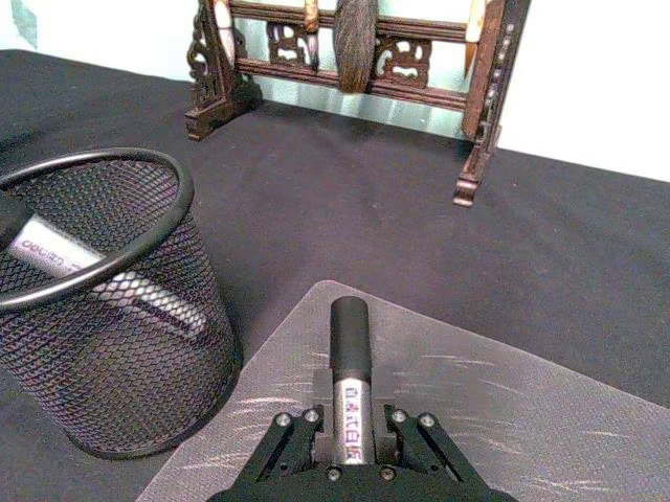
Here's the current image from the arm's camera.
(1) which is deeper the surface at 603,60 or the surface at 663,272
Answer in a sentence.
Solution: Between the surface at 663,272 and the surface at 603,60, the one that lies farther from the camera is the surface at 603,60.
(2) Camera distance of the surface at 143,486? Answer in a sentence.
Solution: The estimated depth of the surface at 143,486 from the camera is 16.0 cm.
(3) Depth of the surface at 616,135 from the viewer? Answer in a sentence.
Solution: Along the camera's viewing axis, the surface at 616,135 is 30.9 cm out.
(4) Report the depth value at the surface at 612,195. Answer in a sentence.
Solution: Seen from the camera, the surface at 612,195 lies at a depth of 29.7 cm.
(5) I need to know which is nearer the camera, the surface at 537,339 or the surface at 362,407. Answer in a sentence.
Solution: Comparing how far the surface at 537,339 and the surface at 362,407 are from the camera, the nearer is the surface at 362,407.
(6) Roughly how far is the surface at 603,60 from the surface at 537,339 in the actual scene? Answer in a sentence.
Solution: Measured in 3D, the distance from the surface at 603,60 to the surface at 537,339 is 21.4 cm.
